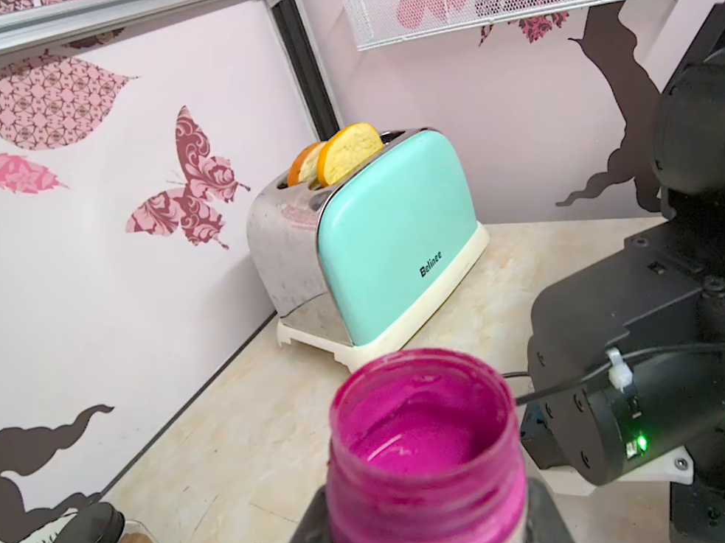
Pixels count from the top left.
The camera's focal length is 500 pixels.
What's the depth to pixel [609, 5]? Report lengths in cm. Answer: 56.8
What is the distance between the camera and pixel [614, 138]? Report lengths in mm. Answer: 649
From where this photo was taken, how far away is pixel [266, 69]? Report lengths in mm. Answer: 797
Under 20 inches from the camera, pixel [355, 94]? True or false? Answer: false
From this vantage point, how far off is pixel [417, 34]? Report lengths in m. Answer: 0.699
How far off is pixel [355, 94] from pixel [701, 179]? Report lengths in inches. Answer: 28.7
